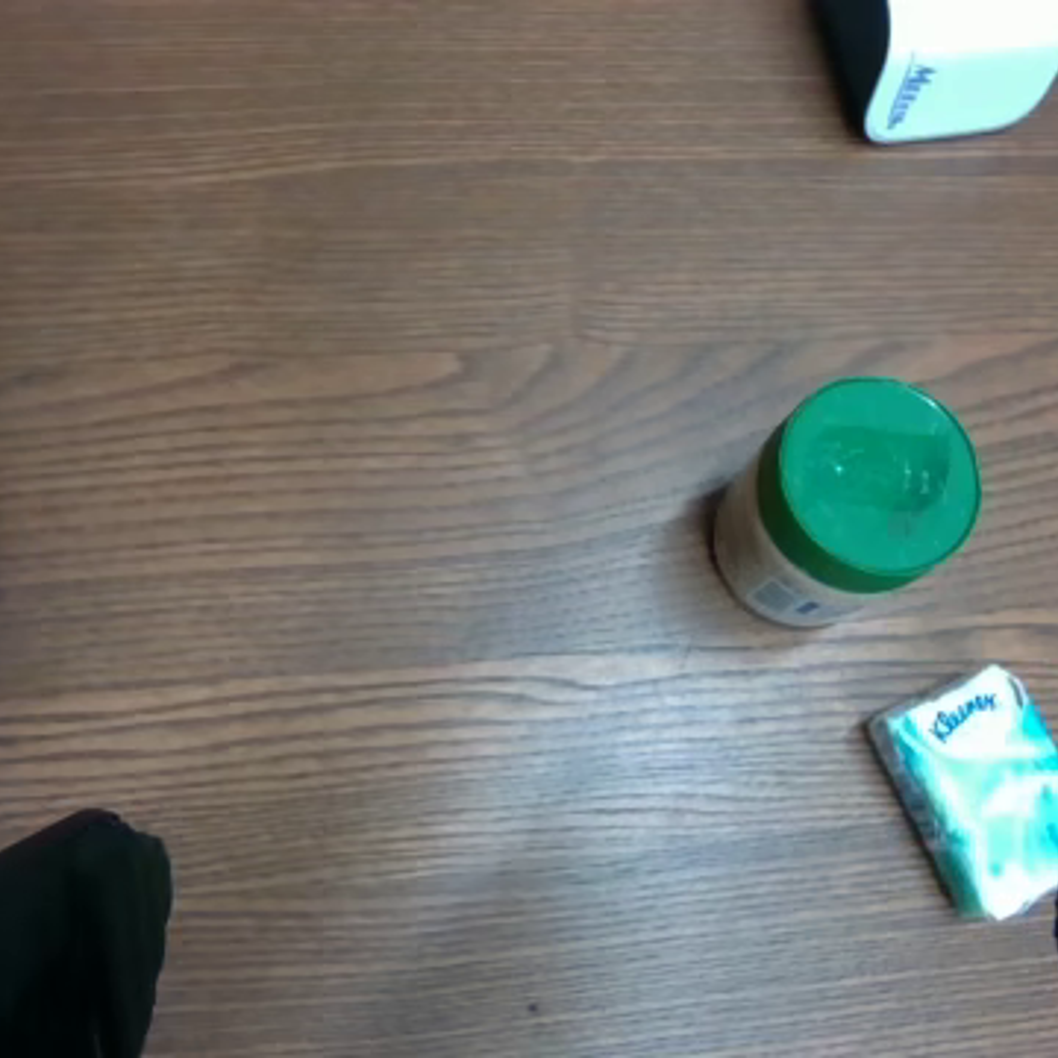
(1) Dragging the jar at pixel 850,504 to the left in the image: away from the centre or toward the centre?
Solution: Toward the centre
(2) Plotting raw top-origin pixel (x, y) centers on a standard y-up chart, which point sits nearer the chart's bottom, the jar at pixel 850,504 or the teal tissue pack at pixel 994,803?
Solution: The jar
